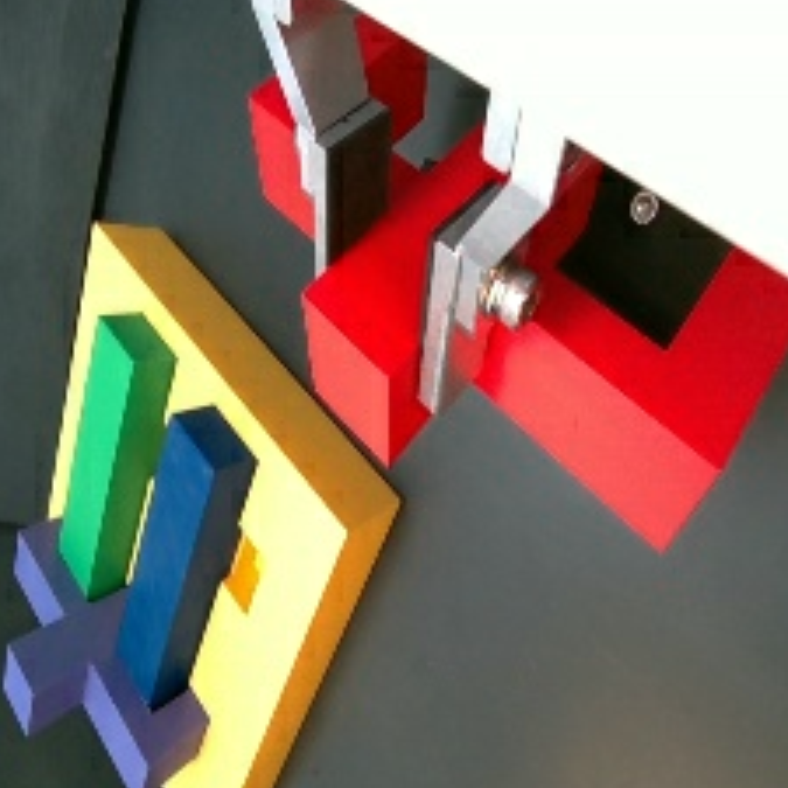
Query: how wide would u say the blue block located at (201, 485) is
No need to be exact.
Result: About 5 centimeters.
